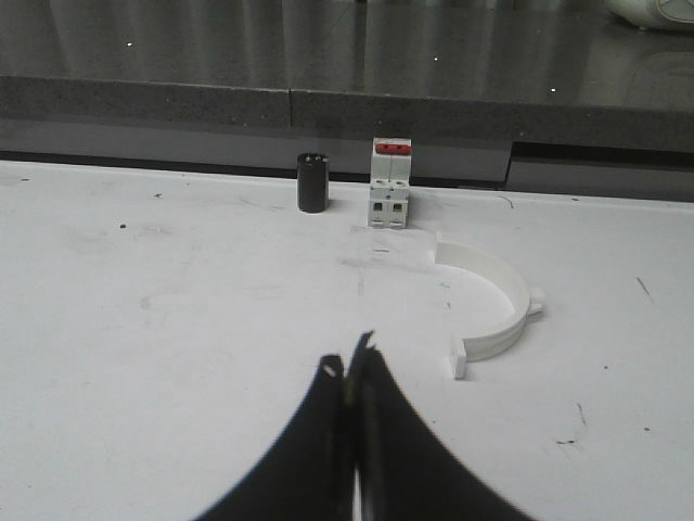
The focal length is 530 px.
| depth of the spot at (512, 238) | 48.7 cm |
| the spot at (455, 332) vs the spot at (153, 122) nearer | the spot at (455, 332) |
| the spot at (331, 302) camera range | 40.2 cm |
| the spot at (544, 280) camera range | 43.3 cm |
